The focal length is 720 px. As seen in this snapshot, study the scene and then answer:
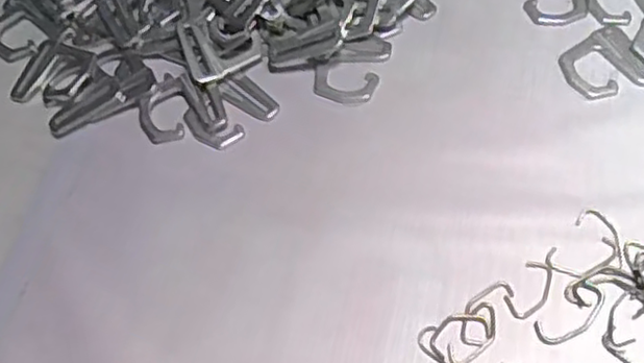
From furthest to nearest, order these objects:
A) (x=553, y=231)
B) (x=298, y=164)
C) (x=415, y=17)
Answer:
(x=415, y=17), (x=298, y=164), (x=553, y=231)

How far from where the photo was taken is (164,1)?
491mm

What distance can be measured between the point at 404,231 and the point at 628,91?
16.7 cm

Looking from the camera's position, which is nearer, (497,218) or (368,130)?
(497,218)

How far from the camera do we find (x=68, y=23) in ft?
1.621

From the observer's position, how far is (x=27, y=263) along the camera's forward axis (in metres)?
0.413

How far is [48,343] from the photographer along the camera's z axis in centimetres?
38.6

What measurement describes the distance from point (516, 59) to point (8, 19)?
0.346 m

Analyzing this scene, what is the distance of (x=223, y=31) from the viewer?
473 mm

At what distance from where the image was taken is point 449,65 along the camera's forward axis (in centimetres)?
45.0

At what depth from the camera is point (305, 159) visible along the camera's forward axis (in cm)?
42.6

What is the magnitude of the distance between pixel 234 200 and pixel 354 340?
108mm

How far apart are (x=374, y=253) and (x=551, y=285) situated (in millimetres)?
95

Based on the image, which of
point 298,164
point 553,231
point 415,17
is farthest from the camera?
point 415,17

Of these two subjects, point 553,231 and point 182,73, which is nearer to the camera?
point 553,231

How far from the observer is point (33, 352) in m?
0.385

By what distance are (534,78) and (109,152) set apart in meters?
0.264

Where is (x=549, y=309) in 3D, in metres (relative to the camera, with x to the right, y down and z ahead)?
(0.117, 0.066, 0.366)

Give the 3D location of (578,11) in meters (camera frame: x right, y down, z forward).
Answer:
(0.170, -0.112, 0.463)

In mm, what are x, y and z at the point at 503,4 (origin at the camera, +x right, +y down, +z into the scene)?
(122, -119, 472)

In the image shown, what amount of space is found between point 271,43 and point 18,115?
16.6cm

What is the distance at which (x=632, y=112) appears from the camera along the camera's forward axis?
41.9 cm
